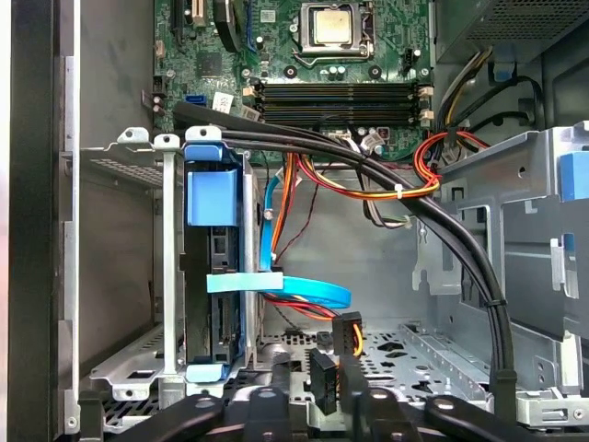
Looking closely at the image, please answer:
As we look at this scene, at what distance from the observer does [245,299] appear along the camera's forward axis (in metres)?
0.184

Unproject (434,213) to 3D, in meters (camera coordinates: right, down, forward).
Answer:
(0.088, -0.008, 0.227)

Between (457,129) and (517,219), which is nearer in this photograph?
(517,219)

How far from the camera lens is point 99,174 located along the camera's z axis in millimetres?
227

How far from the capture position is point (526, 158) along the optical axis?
193mm

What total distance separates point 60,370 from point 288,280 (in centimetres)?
10.9

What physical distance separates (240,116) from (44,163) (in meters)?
0.135

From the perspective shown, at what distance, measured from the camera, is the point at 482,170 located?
0.240m

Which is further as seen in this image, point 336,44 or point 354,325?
point 336,44

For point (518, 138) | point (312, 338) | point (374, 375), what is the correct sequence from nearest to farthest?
point (518, 138), point (374, 375), point (312, 338)

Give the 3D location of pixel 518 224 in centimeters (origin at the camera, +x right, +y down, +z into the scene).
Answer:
(12.3, -0.1, 19.9)

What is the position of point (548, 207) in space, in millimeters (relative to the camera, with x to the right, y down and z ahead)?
(124, -9, 176)

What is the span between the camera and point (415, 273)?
0.895 ft

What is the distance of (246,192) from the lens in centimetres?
18.6

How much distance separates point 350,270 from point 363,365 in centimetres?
10.2

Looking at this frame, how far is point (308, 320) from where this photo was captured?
12.82 inches

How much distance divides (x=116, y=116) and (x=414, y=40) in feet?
0.845

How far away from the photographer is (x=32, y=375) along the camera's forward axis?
155mm

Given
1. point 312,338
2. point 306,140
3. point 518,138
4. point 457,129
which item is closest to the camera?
point 518,138

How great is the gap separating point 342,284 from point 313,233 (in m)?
0.053

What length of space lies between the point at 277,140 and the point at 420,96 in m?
0.140

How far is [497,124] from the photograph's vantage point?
0.328 metres

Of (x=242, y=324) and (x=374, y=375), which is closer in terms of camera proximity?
(x=242, y=324)
